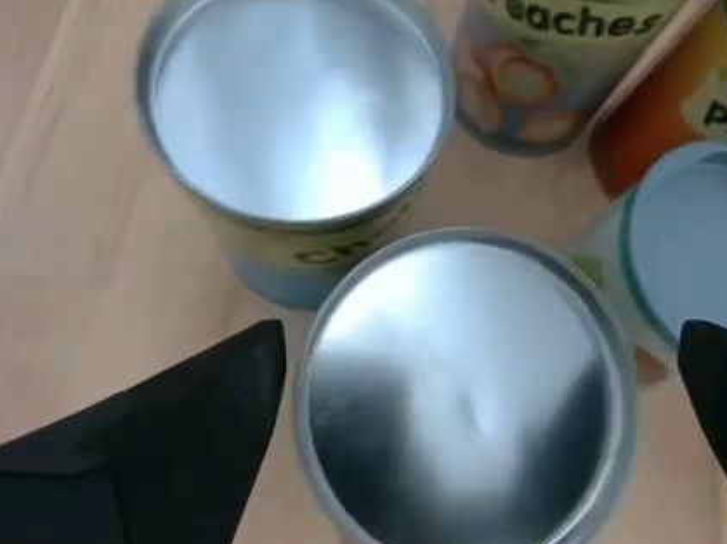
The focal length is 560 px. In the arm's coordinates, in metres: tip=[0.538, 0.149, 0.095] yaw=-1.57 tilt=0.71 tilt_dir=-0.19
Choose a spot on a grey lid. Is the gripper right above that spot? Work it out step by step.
Grey lid: pixel (467, 378)
Where the gripper would land: (490, 342)
Error right in the image ≈ -0.004 m
Error up in the image ≈ -0.007 m
Image right, in the arm's axes = (cos(yaw), sin(yaw)) = (cos(-1.57), sin(-1.57)) = (0.001, -1.000)
Image up, in the arm's axes = (-sin(yaw), cos(yaw)) = (1.000, 0.001)
Move = error right × image right + error up × image up = -0.004 × (0.001, -1.000) + (-0.007) × (1.000, 0.001) = (-0.007, 0.004) m
Goal = tip + move = (0.538, 0.149) + (-0.007, 0.004) = (0.531, 0.153) m
Distance to move = √((-0.007)² + 0.004²) = 0.008 m
Lined up (within 0.02 m)? 0.008 < 0.02, so yes
